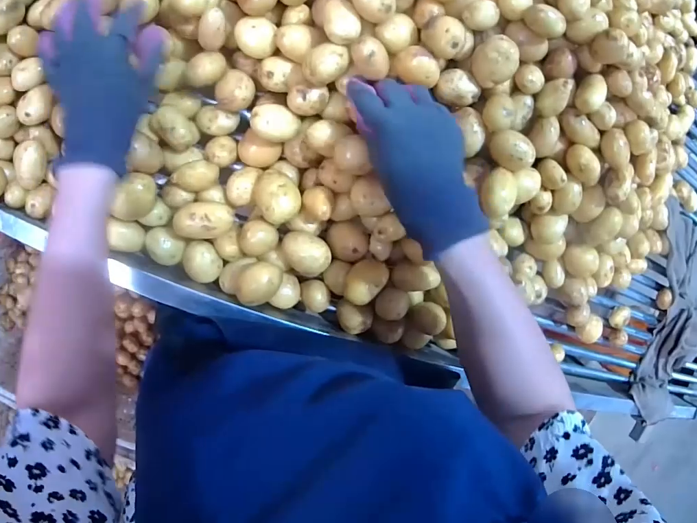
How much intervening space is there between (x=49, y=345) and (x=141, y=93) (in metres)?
0.207

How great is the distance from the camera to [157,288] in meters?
0.400

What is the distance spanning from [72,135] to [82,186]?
0.155 feet

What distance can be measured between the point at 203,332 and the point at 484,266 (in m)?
0.259

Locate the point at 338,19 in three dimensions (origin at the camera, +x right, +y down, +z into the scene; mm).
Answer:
(-7, -205, 319)

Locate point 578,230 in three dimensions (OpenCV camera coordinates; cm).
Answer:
(30.2, -3.4, 49.4)

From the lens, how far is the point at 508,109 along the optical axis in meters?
0.350

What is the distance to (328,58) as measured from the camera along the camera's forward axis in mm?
327

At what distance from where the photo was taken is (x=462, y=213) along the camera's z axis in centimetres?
32.2

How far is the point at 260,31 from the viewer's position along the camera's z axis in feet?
1.116

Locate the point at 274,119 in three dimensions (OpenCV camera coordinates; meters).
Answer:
(-0.067, -0.127, 0.363)

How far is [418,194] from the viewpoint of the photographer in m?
0.321

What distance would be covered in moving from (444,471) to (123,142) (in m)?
0.305

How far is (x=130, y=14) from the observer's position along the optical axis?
27.7 cm

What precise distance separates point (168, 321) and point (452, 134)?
0.327m

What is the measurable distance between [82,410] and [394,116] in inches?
13.12

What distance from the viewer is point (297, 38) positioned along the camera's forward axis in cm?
34.2

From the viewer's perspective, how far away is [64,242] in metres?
0.248
